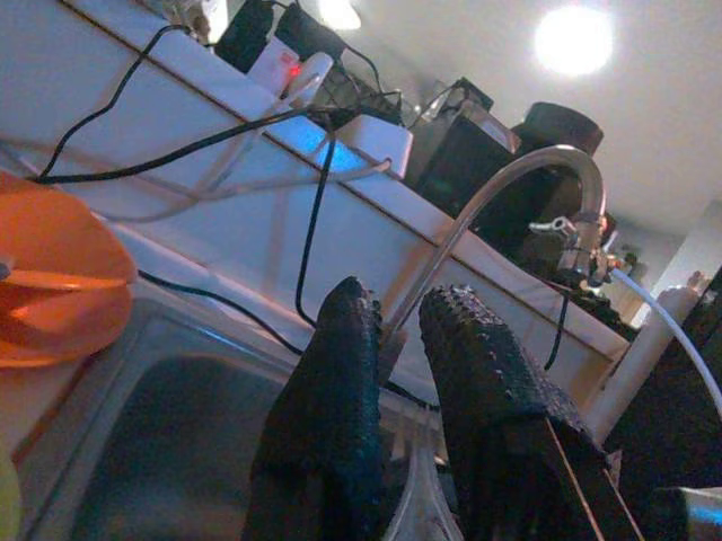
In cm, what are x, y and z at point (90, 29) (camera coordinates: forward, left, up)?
(39.9, 24.3, 21.9)

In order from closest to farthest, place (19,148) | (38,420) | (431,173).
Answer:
1. (38,420)
2. (19,148)
3. (431,173)

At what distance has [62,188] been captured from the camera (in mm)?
429

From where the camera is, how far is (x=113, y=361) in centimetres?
32.1

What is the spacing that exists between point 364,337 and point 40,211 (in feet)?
1.201

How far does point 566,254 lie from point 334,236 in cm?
25.9

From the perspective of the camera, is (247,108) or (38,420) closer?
(38,420)

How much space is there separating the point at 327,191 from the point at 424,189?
152mm

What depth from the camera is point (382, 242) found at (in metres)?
0.542

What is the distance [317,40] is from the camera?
1.464 ft

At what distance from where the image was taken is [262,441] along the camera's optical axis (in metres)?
0.065

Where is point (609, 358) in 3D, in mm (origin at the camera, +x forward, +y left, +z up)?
(650, -349, -118)

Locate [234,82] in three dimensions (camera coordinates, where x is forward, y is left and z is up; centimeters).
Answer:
(43.4, 12.6, 18.6)

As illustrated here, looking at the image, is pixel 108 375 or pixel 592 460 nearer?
pixel 592 460

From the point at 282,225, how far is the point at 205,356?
0.540 feet

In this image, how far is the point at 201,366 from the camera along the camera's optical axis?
0.412 m

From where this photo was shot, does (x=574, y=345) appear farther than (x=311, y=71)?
Yes

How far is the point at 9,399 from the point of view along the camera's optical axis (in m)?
0.245

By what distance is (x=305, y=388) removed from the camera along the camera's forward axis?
6.7 centimetres

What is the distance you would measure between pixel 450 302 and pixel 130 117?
1.440 feet

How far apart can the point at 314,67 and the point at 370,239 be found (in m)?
0.196

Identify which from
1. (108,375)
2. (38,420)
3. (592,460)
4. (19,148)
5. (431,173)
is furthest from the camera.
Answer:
(431,173)

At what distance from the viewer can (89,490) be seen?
0.801 ft
